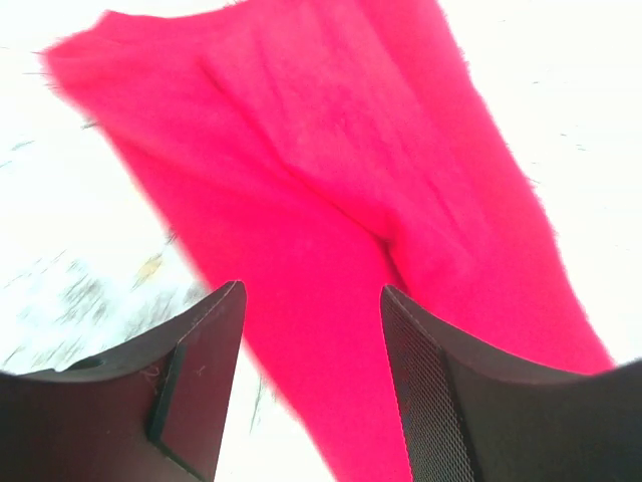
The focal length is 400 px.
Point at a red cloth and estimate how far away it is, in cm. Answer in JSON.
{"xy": [317, 148], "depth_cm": 23.2}
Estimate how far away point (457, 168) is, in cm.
25.8
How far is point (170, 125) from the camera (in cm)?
21.6
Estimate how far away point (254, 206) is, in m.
0.226
